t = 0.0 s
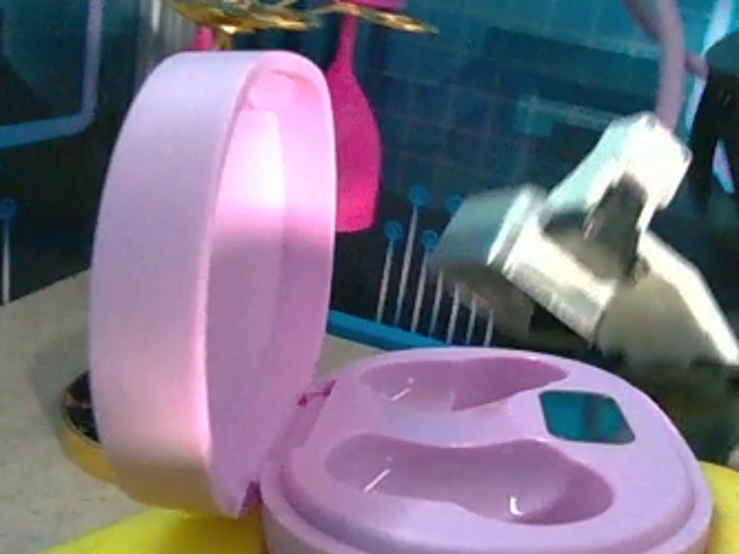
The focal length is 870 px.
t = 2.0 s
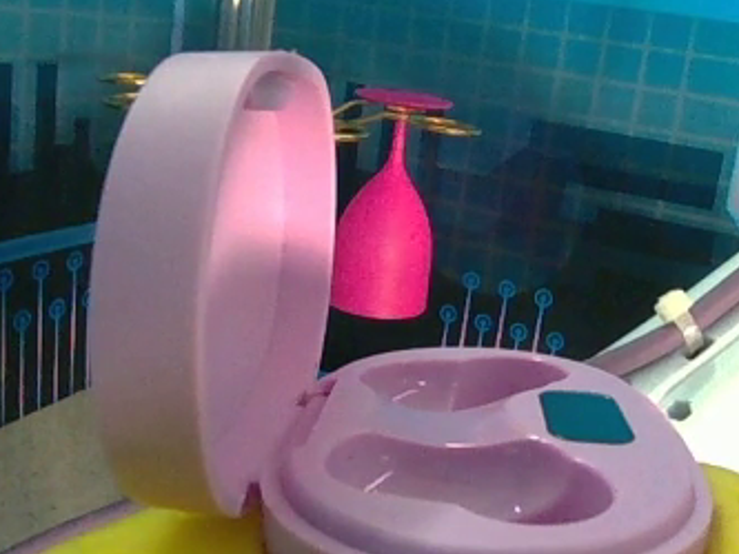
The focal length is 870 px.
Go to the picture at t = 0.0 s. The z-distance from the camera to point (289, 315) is 96mm.
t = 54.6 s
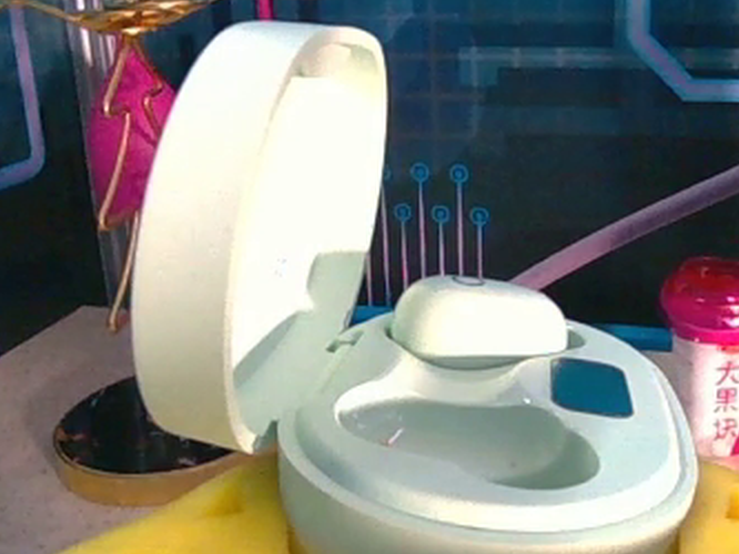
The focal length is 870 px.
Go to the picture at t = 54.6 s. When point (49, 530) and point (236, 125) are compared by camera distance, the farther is point (49, 530).
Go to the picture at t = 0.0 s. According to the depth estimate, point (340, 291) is 872mm from the camera.
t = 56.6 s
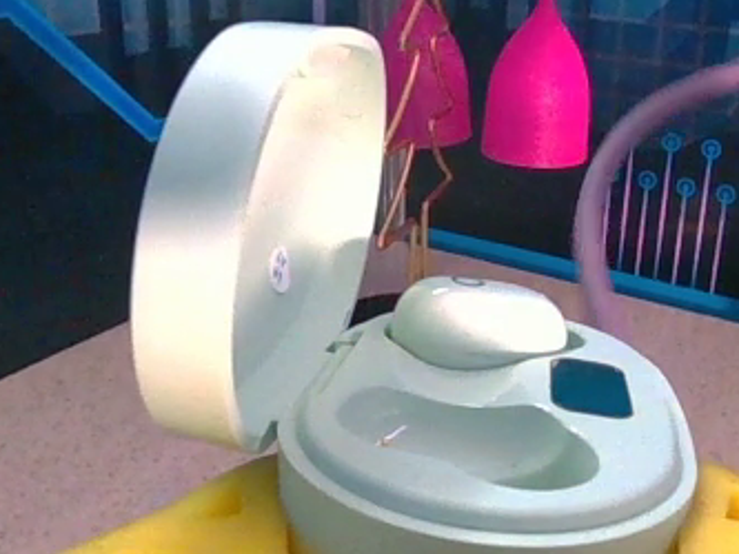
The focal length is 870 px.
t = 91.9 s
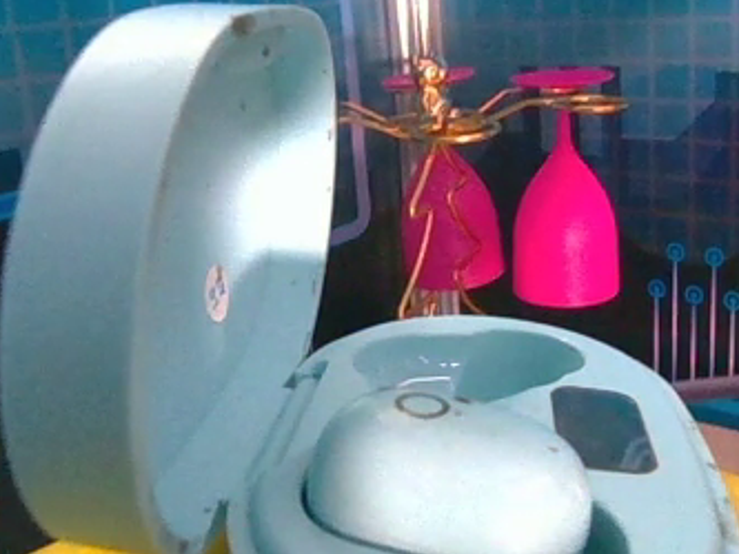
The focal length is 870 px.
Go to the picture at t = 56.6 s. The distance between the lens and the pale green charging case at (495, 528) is 66mm.
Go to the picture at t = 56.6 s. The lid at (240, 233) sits 65mm from the camera.
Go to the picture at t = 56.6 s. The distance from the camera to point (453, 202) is 929mm.
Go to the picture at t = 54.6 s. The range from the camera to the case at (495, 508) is 66mm.
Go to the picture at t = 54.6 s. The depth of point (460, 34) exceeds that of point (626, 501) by 661mm.
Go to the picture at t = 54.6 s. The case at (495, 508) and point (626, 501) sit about 11mm from each other.
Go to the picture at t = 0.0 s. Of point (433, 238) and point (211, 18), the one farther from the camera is point (433, 238).
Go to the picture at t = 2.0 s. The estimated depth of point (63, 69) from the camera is 717mm.
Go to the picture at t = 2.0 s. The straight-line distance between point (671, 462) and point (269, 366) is 40mm.
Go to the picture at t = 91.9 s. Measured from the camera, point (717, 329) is 765mm away.
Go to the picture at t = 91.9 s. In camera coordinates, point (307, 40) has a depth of 84mm.
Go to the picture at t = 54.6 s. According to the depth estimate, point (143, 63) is 558mm from the camera.
